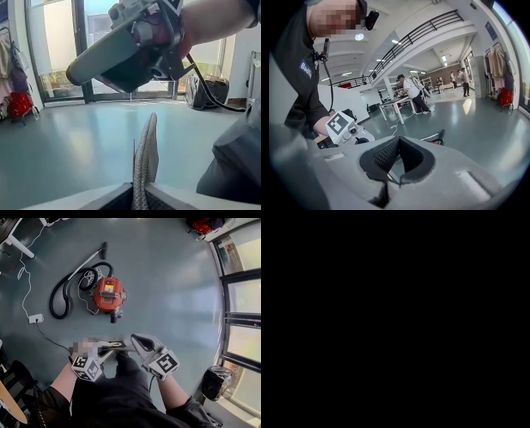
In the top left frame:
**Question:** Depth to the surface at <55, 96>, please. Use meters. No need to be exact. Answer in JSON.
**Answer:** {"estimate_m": 2.31}

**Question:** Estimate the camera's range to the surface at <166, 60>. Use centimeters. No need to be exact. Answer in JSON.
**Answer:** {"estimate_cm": 17}

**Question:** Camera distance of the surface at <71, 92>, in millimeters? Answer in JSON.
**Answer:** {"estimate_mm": 2279}

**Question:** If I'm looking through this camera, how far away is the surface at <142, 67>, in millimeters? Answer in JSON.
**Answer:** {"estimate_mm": 190}

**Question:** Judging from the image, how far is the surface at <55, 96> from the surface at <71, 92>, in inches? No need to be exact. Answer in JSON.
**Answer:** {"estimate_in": 14}

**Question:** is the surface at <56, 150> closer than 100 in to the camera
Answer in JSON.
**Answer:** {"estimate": true}

